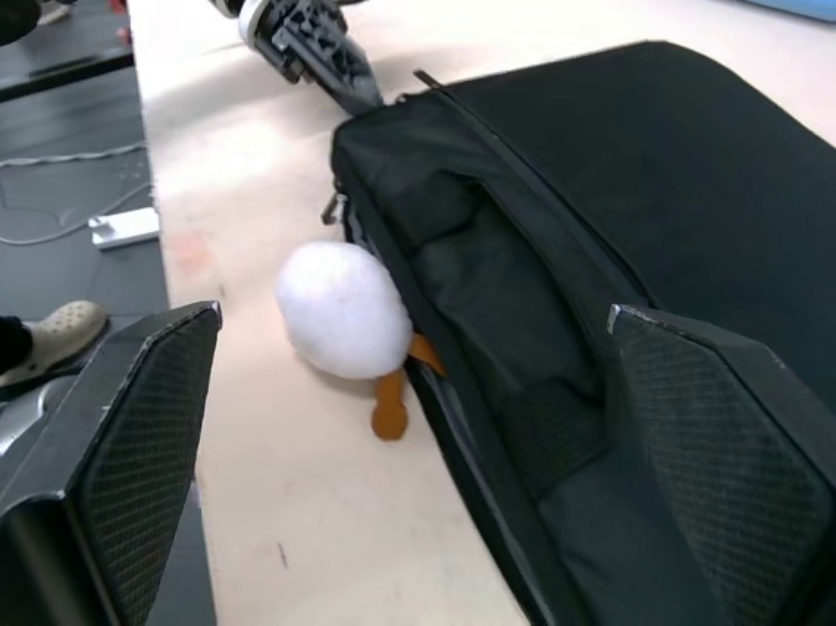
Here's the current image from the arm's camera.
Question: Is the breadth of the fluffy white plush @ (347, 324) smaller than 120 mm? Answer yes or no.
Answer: Yes.

